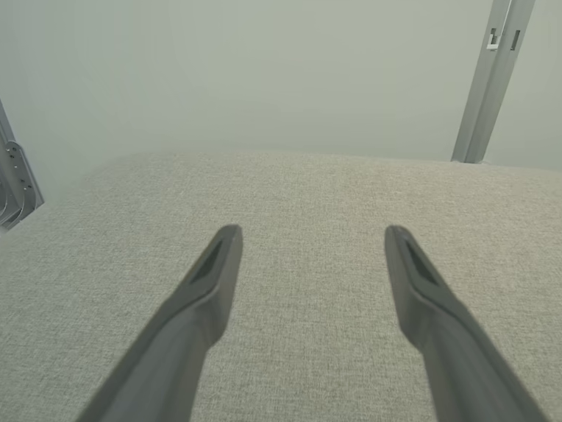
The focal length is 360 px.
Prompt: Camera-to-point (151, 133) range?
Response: 794 millimeters

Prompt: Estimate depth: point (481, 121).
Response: 719 millimeters

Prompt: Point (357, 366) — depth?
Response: 204 millimeters

